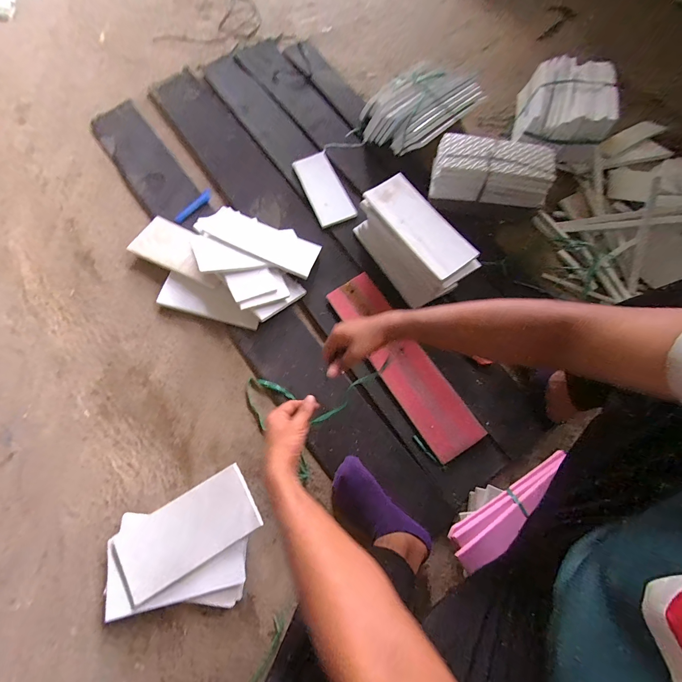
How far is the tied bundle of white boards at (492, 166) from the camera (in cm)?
84.0
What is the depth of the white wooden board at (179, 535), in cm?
64.9
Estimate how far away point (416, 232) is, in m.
0.733
